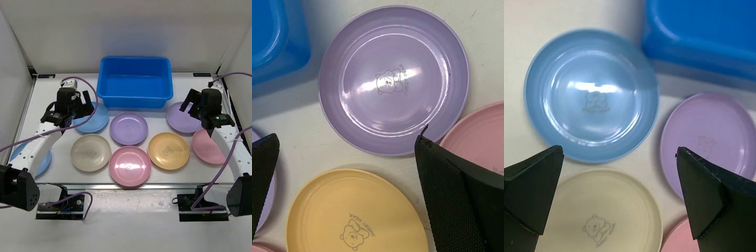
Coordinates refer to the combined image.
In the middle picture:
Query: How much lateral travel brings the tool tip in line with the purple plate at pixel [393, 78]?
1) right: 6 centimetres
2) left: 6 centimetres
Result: 1) right: 6 centimetres
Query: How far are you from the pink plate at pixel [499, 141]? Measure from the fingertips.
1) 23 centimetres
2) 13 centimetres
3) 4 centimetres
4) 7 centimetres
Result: 1) 23 centimetres
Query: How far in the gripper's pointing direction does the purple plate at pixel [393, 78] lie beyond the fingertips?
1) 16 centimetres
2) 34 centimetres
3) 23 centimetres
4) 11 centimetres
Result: 1) 16 centimetres
